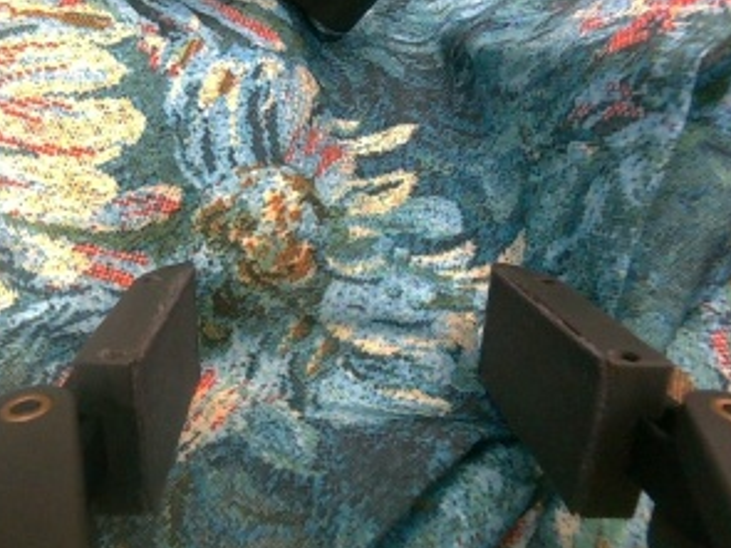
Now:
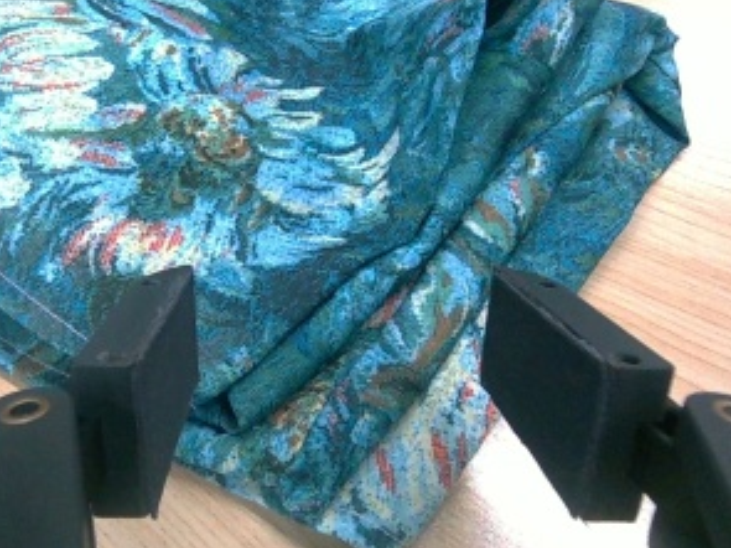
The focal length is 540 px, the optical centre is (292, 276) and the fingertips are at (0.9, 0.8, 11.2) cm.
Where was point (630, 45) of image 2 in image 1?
out of view
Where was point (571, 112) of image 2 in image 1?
out of view
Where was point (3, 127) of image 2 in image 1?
out of view
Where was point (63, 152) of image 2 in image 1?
[63, 261]
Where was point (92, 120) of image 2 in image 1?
[108, 212]
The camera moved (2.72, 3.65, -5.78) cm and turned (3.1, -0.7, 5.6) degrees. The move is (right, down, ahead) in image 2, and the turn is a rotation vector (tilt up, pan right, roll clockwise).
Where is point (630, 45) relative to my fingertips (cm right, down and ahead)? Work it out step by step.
Same point in image 1: out of view, so can't triangulate
Estimated depth ~ 18.0 cm
Right of the camera ~ 11.4 cm
Down from the camera ~ -7.8 cm
Offset = (right, down, depth) - fingertips = (11.4, -7.8, 18.0) - (0.9, 0.8, 11.2) = (10.5, -8.6, 6.8) cm
Would the fingertips close on that exact spot? no
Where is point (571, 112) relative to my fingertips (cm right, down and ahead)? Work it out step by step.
Same point in image 1: out of view, so can't triangulate
Estimated depth ~ 16.5 cm
Right of the camera = (x - centre x) * depth / focal length = (571 - 292) * 16.5 / 540 = 8.5 cm
Down from the camera = (y - centre y) * depth / focal length = (112 - 276) * 16.5 / 540 = -5.0 cm
Offset = (right, down, depth) - fingertips = (8.5, -5.0, 16.5) - (0.9, 0.8, 11.2) = (7.6, -5.8, 5.3) cm
Would the fingertips close on that exact spot? no
